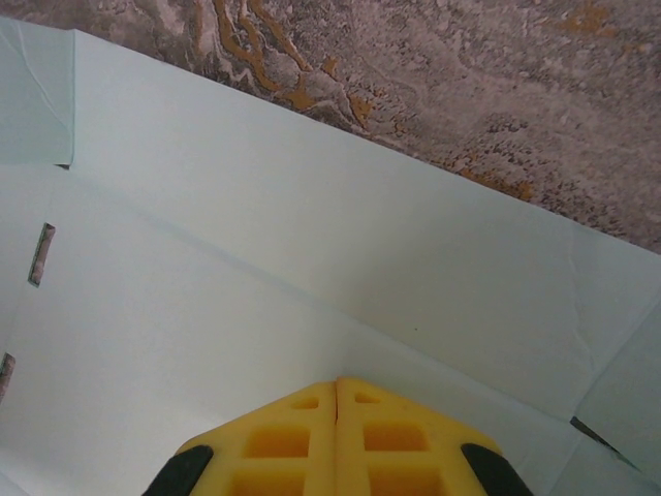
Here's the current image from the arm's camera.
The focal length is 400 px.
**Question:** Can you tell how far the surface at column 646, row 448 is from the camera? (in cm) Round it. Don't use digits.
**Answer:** eight centimetres

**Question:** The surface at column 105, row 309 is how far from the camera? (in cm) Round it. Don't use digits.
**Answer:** twelve centimetres

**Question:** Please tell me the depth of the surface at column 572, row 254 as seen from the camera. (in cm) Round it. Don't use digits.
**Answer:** eight centimetres

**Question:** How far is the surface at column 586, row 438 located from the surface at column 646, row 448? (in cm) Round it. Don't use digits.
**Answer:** one centimetre

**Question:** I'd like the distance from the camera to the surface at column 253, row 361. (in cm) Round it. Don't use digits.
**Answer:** ten centimetres

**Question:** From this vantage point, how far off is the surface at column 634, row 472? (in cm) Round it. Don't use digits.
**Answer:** eight centimetres

